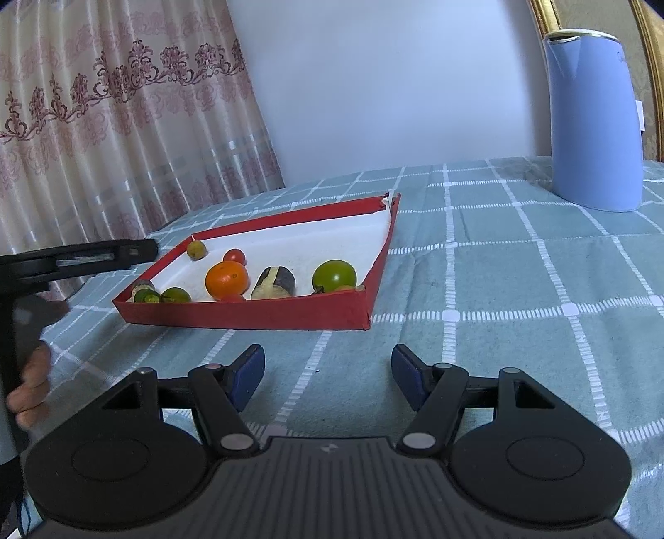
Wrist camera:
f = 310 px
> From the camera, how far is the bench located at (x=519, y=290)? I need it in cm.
20.4 centimetres.
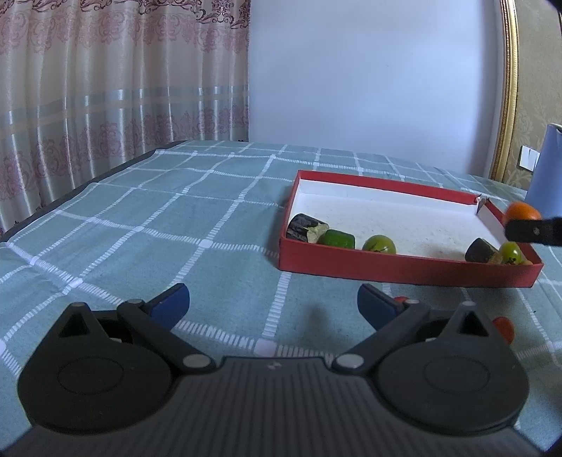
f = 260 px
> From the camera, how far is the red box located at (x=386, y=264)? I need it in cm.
20.5 centimetres.
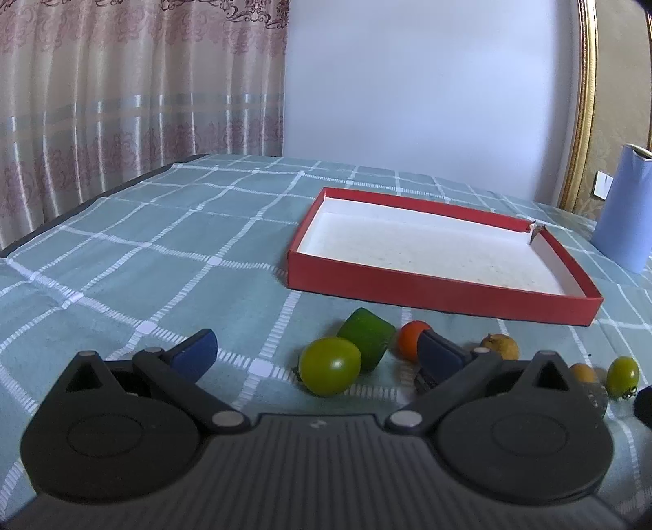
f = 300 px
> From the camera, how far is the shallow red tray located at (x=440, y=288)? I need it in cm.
22.0 centimetres.
